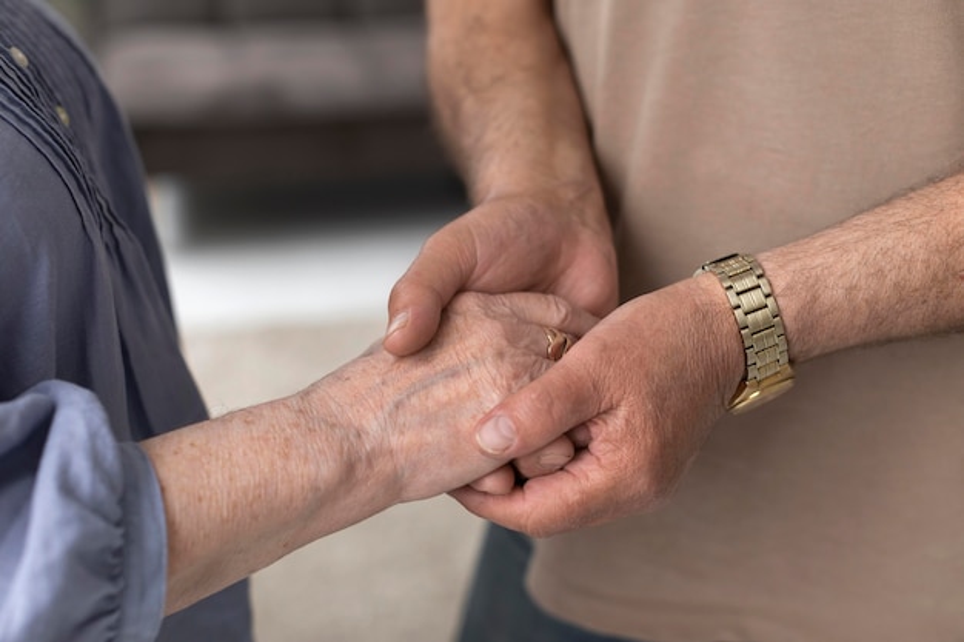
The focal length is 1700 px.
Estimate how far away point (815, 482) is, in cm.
82.8
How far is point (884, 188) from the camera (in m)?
0.763
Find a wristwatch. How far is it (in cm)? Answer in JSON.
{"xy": [755, 330], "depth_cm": 72.0}
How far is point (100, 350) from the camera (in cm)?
66.1
